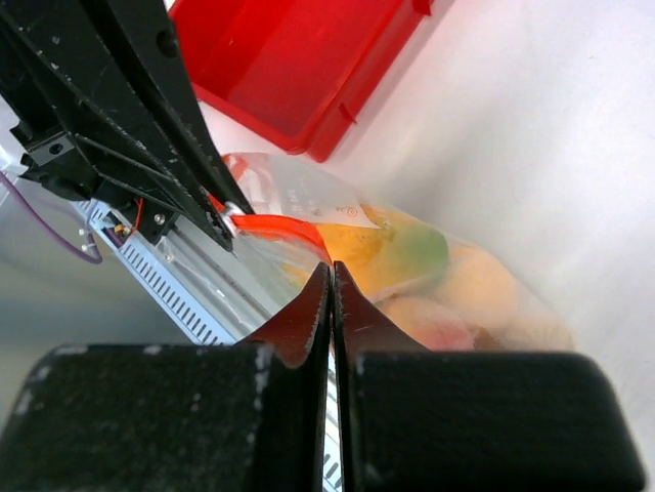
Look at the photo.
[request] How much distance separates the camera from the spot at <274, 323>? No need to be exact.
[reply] Approximately 97 mm
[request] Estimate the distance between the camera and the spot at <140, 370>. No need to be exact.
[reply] Approximately 38 mm
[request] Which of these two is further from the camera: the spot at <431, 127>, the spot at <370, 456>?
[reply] The spot at <431, 127>
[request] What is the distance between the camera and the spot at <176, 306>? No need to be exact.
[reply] Approximately 503 mm
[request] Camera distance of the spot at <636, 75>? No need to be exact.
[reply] Approximately 365 mm
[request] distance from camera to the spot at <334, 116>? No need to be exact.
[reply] Approximately 412 mm
